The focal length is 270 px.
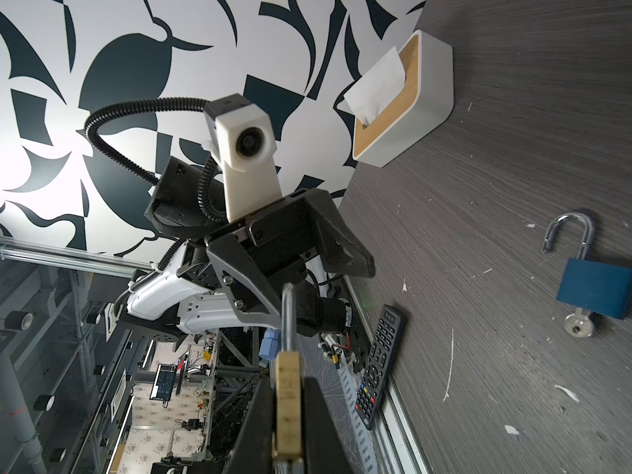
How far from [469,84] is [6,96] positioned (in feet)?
2.743

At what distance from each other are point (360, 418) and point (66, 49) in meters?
0.818

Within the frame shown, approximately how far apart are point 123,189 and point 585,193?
0.802m

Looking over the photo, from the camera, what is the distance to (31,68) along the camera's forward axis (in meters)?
0.462

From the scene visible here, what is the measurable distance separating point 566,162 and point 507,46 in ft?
0.547

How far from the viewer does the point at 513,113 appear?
1.045 feet

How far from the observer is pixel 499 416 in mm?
270

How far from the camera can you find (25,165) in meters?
0.540

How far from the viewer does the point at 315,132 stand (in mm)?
663

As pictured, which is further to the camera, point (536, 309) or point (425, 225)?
point (425, 225)

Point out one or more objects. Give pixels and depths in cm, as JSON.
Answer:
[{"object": "silver key", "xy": [579, 328], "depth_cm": 23.1}, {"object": "small brass padlock", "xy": [288, 406], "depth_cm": 7.7}, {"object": "blue padlock", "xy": [597, 293], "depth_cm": 21.8}]

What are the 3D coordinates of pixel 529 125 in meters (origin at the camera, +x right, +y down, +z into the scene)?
(0.217, -0.107, 0.300)

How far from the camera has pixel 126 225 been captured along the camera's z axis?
2.190 ft

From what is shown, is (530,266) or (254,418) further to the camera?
(530,266)

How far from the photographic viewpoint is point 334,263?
0.736 feet

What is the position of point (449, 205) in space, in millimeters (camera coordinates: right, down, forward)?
(174, -38, 373)

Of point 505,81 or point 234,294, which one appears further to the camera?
point 505,81

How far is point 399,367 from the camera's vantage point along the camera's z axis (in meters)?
0.397
